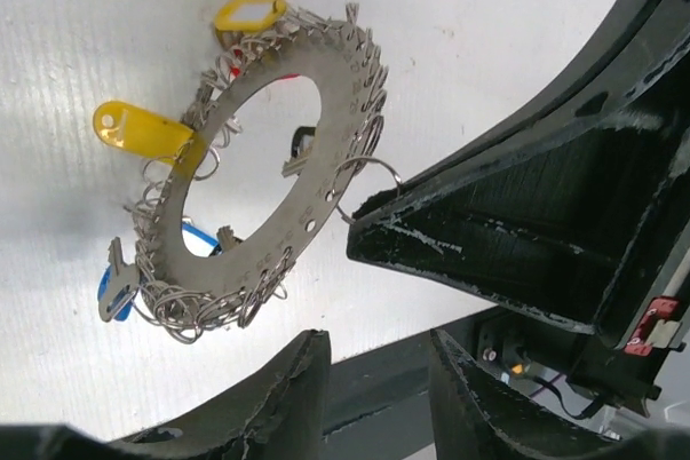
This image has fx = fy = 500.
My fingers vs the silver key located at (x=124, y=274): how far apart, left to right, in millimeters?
Left by 112 mm
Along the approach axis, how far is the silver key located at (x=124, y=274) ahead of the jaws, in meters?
Around 0.058 m
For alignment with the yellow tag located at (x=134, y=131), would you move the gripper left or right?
Left
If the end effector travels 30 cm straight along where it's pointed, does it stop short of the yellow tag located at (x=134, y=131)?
No
